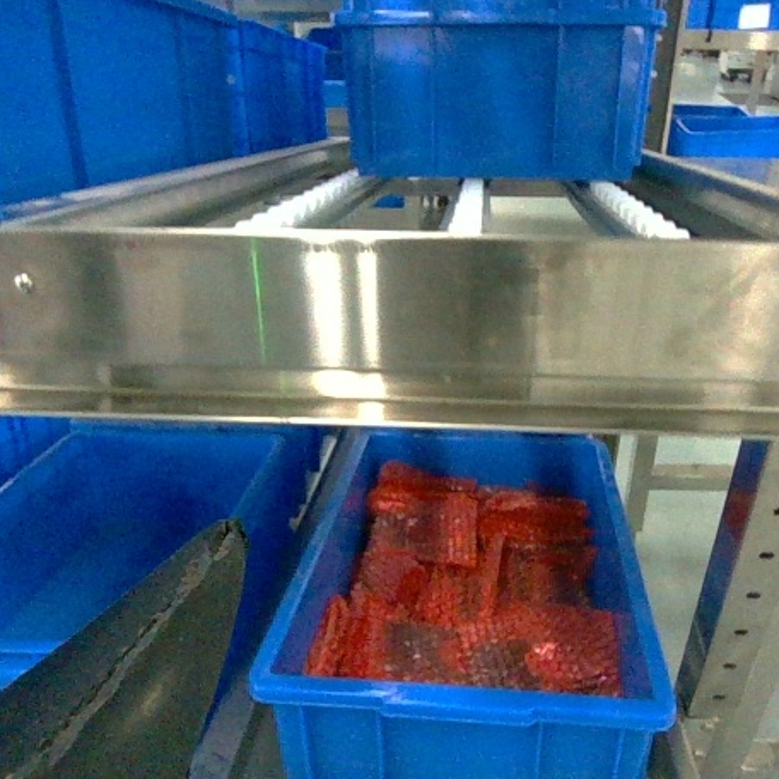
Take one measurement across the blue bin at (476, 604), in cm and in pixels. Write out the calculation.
True span ≈ 34.7 cm
Edge pixels: (281, 604), (648, 604)
Span in the image = 648 - 281 = 367 px
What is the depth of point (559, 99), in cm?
73.5
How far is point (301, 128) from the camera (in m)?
1.03
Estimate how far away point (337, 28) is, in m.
0.70
